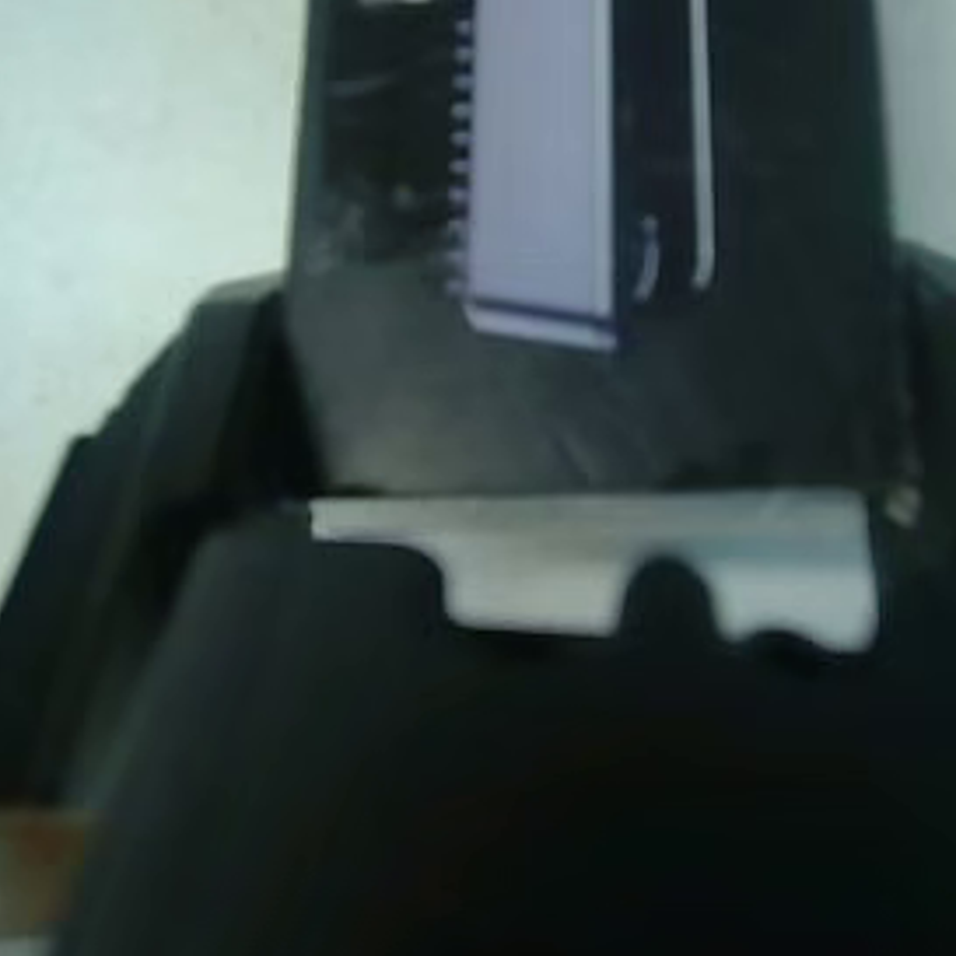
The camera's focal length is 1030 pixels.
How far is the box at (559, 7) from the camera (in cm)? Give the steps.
Real size ≈ 5.6 cm
Endpoints: (313, 7), (870, 7)
Apparent size = 870 - 313 = 557 px
Depth = focal length * real size / apparent size = 1030 * 5.6 / 557 = 10.4 cm
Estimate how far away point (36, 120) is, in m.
0.144
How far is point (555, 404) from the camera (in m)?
0.093
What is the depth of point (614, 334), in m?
0.094
